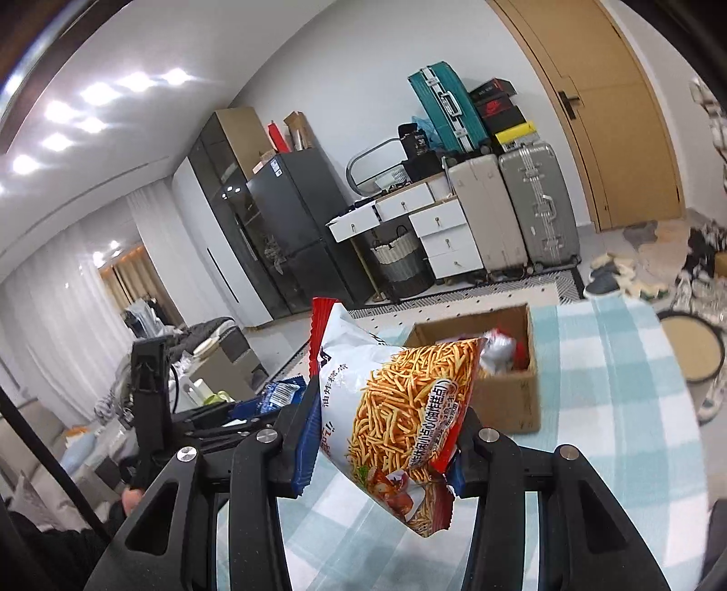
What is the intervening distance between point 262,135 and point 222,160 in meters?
0.587

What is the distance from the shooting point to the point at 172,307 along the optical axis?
3.324m

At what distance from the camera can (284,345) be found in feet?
9.417

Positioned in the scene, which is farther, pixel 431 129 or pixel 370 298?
pixel 370 298

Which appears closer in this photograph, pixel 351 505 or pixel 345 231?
pixel 351 505

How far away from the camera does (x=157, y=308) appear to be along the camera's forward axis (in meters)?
3.424

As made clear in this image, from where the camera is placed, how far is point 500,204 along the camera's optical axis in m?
1.687

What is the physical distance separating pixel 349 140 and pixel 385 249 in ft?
4.160

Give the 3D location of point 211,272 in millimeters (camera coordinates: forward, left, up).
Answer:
(3674, 2500, 640)

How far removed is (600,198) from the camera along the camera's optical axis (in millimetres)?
1648

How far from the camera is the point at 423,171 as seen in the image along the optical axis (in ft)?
6.203

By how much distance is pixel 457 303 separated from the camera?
1927 millimetres

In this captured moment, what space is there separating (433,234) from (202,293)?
133.84 inches

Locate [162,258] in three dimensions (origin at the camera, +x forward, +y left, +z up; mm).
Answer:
(3122, 3104, 819)

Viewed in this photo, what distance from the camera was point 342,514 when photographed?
0.338 meters

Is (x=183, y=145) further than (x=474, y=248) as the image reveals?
Yes

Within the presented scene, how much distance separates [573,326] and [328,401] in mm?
541

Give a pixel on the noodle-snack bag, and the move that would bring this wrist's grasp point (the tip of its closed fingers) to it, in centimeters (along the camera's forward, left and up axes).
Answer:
[400,409], offset (-4.6, -0.7, 0.7)
